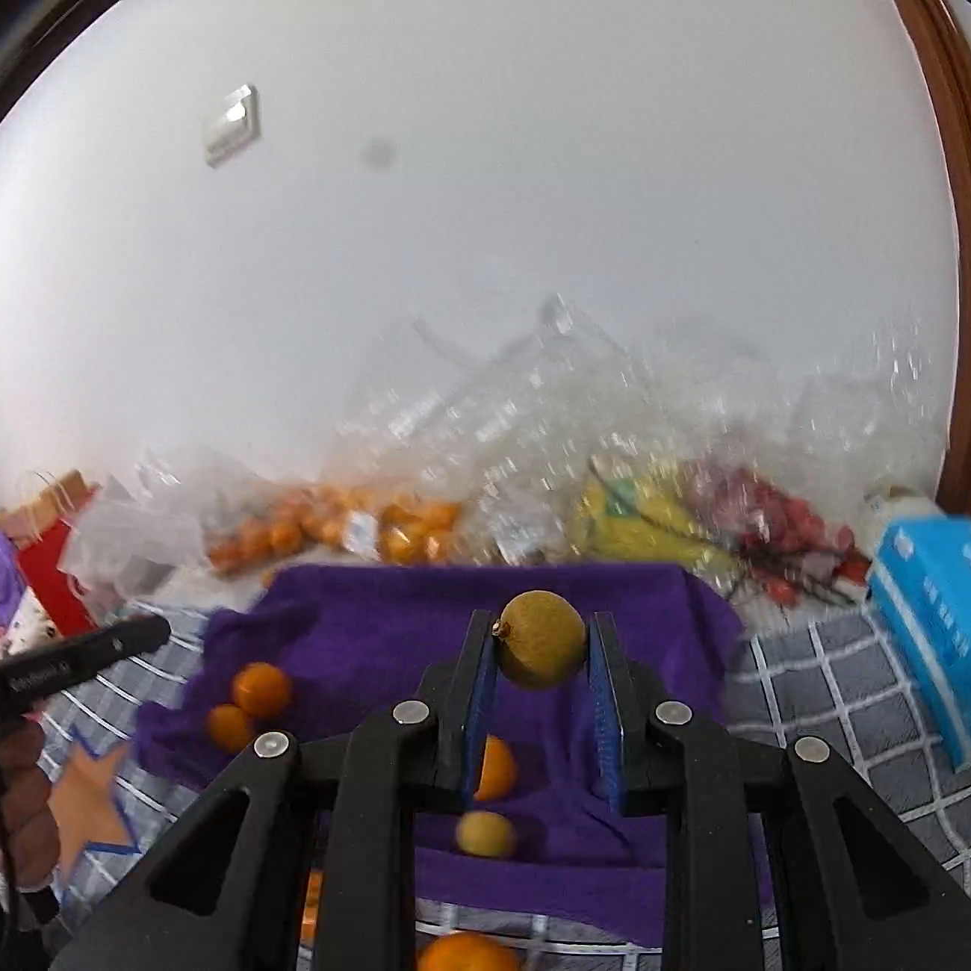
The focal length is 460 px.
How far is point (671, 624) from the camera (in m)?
0.257
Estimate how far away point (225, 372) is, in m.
0.448
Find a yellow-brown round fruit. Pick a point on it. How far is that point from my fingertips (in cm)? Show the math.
Where the fingertips would meet: at (545, 635), depth: about 12.9 cm
Yellow-brown round fruit: at (541, 648), depth: about 11.0 cm
Forward = object depth - fingertip depth = 11.0 - 12.9 = -1.9 cm
Right of the fingertips: about -0.1 cm
Down from the fingertips: about -0.2 cm
Distance = sqrt(forward^2 + right^2 + down^2) = sqrt((-1.9)^2 + (-0.1)^2 + (-0.2)^2) = 1.9 cm
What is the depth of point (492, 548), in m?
0.360
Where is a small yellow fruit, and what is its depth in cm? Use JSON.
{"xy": [487, 833], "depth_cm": 16.6}
